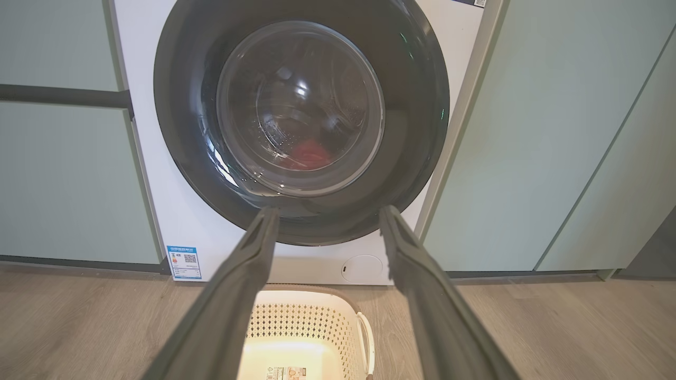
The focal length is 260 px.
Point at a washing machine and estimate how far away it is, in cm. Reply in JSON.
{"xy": [294, 91], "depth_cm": 48.3}
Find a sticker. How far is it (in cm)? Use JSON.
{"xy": [184, 260], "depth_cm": 63.9}
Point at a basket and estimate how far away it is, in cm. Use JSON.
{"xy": [308, 343], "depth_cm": 58.1}
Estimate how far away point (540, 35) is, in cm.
46.2
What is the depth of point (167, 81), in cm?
41.4
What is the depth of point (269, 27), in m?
0.42
